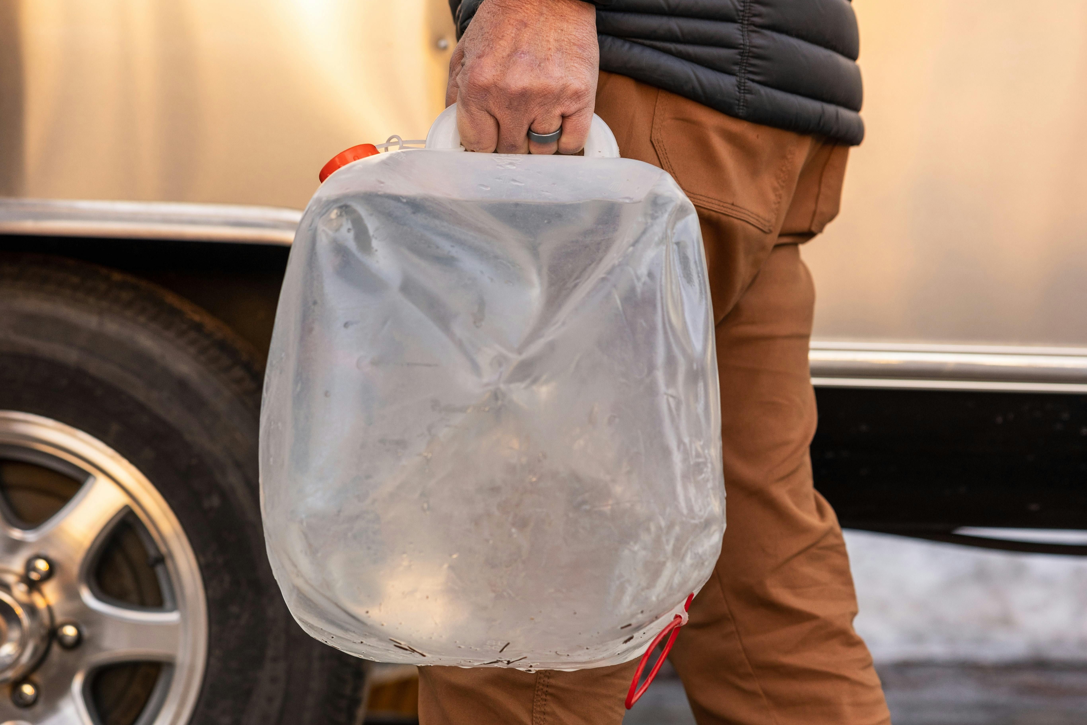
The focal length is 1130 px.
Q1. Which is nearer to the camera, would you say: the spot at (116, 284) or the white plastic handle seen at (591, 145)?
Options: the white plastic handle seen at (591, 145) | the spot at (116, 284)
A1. the white plastic handle seen at (591, 145)

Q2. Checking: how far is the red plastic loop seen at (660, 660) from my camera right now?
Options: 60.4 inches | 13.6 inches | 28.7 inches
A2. 28.7 inches

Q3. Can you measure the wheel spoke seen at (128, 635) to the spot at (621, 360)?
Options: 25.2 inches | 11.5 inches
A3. 25.2 inches

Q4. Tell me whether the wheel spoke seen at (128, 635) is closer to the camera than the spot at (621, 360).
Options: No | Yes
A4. No

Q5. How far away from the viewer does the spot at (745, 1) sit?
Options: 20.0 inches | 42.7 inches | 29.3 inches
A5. 29.3 inches

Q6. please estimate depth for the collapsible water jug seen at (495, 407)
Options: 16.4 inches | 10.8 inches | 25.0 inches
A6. 25.0 inches

